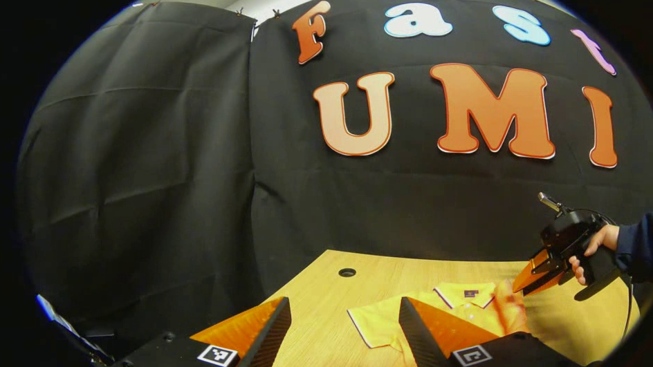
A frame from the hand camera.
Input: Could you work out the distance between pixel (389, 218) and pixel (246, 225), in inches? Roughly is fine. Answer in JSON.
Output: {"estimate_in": 22}
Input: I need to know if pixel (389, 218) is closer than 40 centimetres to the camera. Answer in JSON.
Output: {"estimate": false}
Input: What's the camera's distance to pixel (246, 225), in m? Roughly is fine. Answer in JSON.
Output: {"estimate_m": 0.86}
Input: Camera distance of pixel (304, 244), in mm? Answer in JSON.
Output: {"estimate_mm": 887}
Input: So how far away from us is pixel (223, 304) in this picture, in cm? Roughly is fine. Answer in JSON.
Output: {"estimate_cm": 70}
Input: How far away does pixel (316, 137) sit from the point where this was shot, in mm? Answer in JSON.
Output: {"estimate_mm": 835}
